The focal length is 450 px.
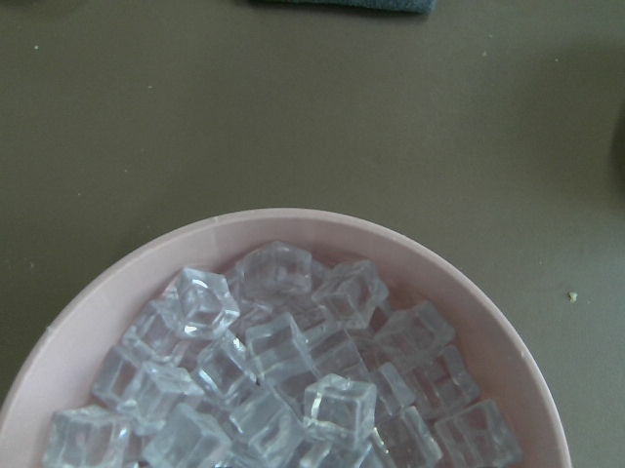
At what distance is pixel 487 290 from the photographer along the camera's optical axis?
0.264m

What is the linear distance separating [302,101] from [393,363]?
0.164 meters

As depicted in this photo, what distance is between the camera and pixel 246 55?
0.281 m

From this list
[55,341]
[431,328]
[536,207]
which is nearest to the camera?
[55,341]

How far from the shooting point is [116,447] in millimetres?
178

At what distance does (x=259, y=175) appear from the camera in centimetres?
27.0

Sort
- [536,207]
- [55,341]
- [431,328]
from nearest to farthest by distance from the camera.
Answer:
[55,341]
[431,328]
[536,207]

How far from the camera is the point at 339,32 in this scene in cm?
28.6

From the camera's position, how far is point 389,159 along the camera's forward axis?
274mm

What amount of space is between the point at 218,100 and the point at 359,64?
0.091m

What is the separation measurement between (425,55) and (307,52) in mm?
75

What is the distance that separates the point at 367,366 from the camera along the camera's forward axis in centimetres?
20.2

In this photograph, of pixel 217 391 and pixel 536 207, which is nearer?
pixel 217 391

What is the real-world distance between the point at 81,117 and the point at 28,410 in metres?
0.178

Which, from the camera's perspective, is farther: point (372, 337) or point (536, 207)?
point (536, 207)

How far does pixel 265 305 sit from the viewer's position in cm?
20.4

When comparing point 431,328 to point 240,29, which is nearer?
point 431,328

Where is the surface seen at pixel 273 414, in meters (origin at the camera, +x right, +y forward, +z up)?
(-0.017, 0.198, -0.080)

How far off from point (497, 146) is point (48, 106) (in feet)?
0.900

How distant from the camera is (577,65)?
0.943 feet

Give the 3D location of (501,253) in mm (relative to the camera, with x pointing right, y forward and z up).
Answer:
(111, 268, -13)

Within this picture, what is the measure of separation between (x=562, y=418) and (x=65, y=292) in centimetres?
29.0

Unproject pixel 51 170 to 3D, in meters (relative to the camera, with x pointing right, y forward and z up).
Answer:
(-0.155, 0.266, 0.037)
